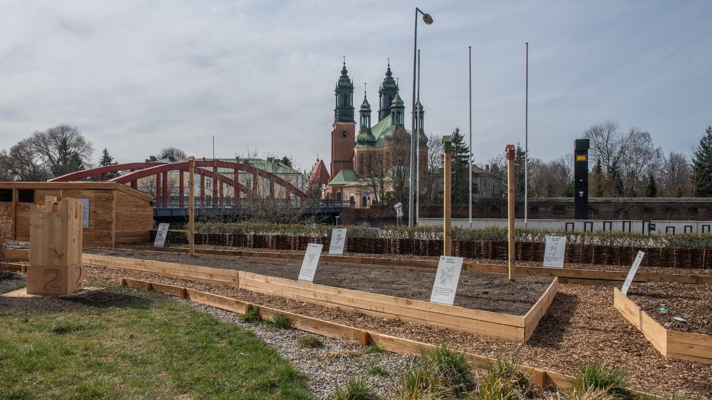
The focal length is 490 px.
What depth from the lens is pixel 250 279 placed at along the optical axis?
8.80 m

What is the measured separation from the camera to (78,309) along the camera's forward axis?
6914 millimetres

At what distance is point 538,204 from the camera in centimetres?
3497

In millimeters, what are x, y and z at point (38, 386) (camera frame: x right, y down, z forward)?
(-2708, 1594, 4152)

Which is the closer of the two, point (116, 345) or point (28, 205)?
point (116, 345)

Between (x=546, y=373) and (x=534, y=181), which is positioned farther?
(x=534, y=181)

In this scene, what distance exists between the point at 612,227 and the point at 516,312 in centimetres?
1819

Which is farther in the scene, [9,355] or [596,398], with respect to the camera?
[9,355]

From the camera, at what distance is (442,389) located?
3.94 metres

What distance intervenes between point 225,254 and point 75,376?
9459 millimetres

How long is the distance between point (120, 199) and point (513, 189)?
13.5 meters

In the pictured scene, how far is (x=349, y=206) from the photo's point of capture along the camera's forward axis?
174ft

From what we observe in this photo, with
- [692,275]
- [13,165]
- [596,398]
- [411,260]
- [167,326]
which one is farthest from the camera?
[13,165]

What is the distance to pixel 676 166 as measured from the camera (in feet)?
198

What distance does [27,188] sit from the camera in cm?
1641

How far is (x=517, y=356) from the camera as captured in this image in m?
4.98

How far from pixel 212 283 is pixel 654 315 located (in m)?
7.31

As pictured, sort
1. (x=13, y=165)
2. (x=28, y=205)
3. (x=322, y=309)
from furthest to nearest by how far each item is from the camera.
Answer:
(x=13, y=165) > (x=28, y=205) > (x=322, y=309)

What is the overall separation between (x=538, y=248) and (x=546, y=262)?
2.12 m

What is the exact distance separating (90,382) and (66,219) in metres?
4.62

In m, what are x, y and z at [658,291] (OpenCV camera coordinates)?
(4.70, 1.42, 7.57)

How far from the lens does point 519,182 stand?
1783 inches

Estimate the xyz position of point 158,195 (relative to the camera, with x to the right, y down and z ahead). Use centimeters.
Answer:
(-1393, -29, 3425)
